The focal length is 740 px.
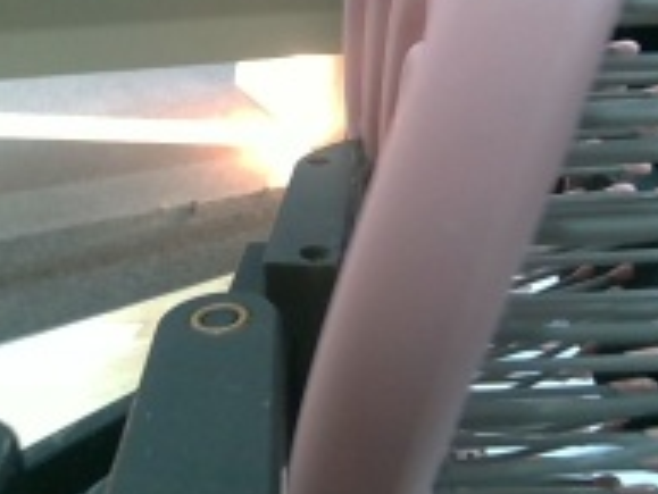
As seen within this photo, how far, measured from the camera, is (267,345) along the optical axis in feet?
0.24

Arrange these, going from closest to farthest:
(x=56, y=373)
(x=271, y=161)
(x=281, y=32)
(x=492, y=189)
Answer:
(x=492, y=189) → (x=56, y=373) → (x=281, y=32) → (x=271, y=161)

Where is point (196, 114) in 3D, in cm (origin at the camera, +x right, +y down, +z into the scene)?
(-36.9, -37.7, 210.1)

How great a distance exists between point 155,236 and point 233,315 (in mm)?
1581

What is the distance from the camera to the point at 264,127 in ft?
6.83

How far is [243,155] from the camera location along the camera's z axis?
1.95 metres

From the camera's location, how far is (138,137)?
6.365 feet

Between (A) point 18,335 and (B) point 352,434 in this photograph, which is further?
(A) point 18,335

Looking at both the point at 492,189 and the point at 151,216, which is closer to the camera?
the point at 492,189

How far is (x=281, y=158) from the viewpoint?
1.96 meters

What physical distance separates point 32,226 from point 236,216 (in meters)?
0.43

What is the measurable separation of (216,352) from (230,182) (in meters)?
1.78

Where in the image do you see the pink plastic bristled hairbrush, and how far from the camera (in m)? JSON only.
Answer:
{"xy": [489, 209], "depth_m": 0.045}

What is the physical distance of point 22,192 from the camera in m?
1.68

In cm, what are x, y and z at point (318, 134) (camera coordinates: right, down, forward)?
(-2.3, -30.2, 196.6)

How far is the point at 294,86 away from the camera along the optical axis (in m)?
1.98

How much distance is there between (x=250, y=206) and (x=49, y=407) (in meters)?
1.40

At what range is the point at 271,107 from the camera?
210.2 centimetres
